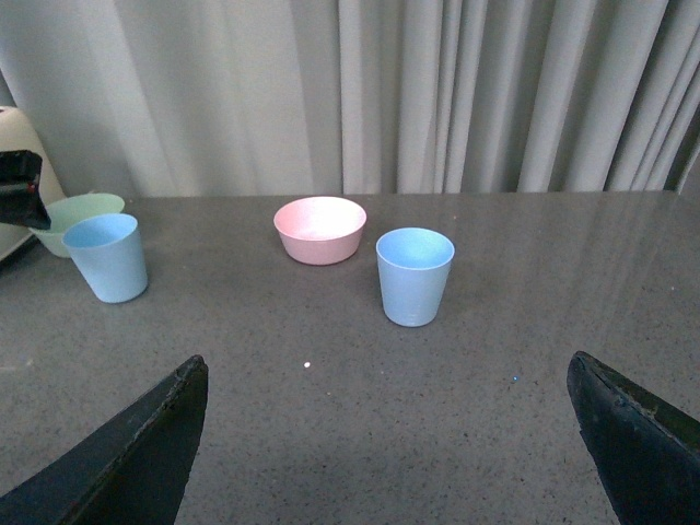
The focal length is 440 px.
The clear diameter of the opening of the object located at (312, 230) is 118 mm.
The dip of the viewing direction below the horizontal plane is 32°.
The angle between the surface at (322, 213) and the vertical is 34°.
